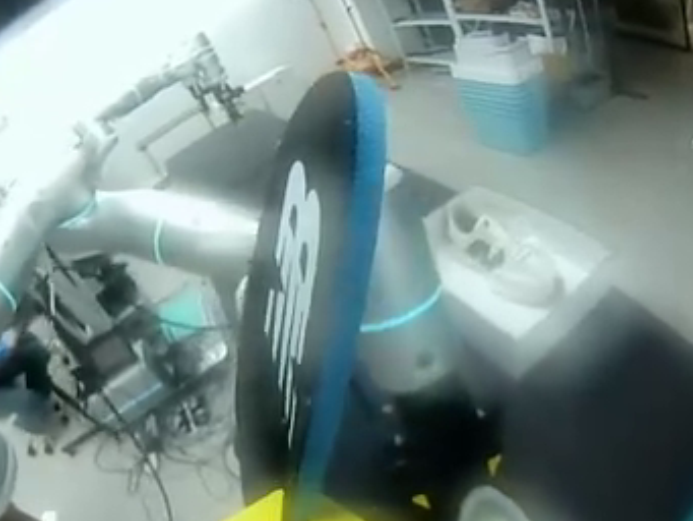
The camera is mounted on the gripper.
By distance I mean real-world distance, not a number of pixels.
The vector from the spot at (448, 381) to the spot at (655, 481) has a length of 406 mm.
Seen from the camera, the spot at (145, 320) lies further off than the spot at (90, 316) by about 376 mm.
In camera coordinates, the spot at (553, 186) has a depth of 2294 mm.
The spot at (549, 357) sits 666 mm from the camera.
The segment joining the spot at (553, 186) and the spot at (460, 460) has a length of 2258 mm.
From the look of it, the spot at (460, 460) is 435 mm from the camera.
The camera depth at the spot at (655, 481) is 437 mm.
